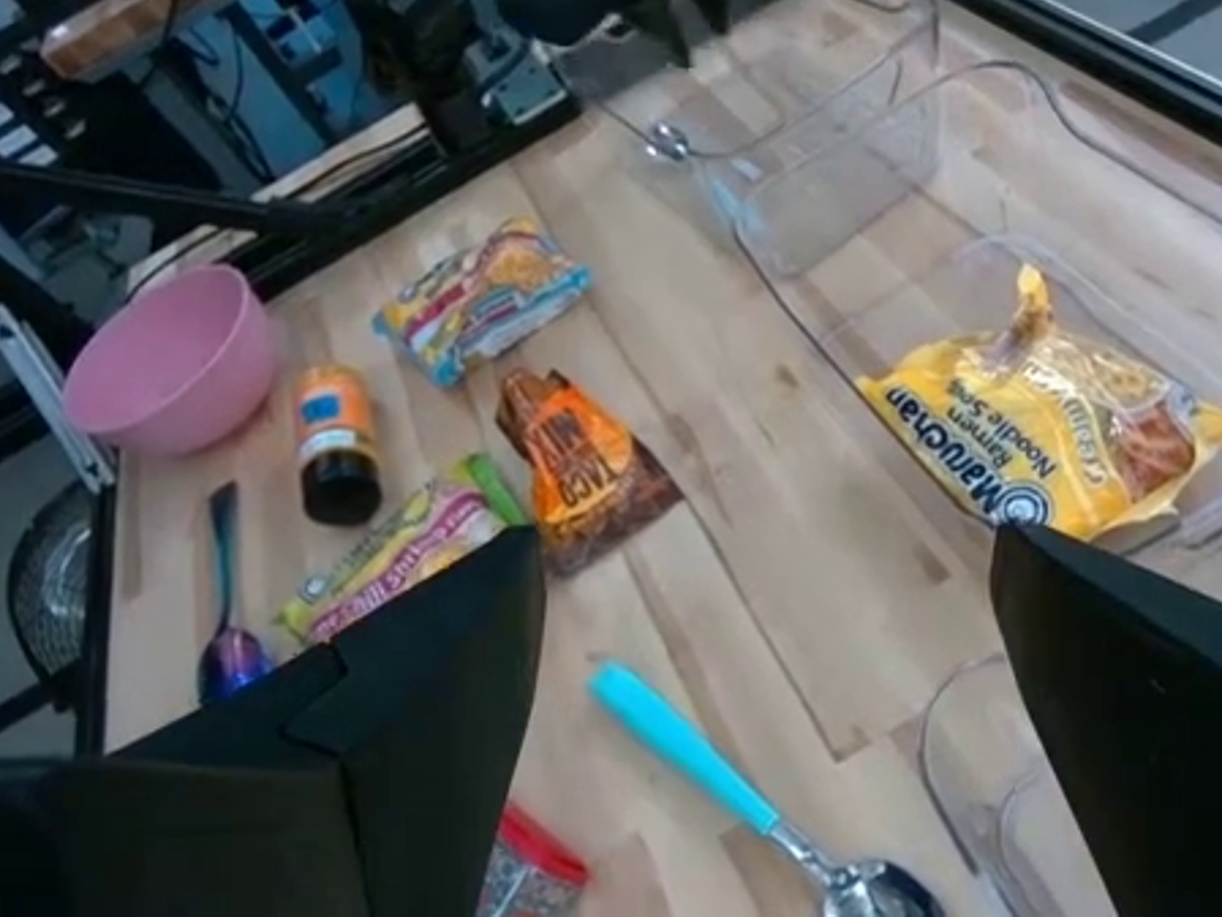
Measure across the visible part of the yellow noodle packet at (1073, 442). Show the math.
Actual size: about 12.2 cm
Endpoints: (939, 342), (1168, 513)
Size in pixels = sqrt((1168 - 939)^2 + (513 - 342)^2) = 286 px
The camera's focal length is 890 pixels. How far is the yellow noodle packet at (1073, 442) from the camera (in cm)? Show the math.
Distance from the camera = focal length * actual size / size in pixels = 890 * 12.2 / 286 = 38.0 cm
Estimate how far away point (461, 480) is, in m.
0.495
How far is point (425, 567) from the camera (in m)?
0.451
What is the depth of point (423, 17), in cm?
63.0
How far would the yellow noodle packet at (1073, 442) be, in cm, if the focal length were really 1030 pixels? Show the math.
Distance from the camera = focal length * actual size / size in pixels = 1030 * 12.2 / 286 = 43.9 cm
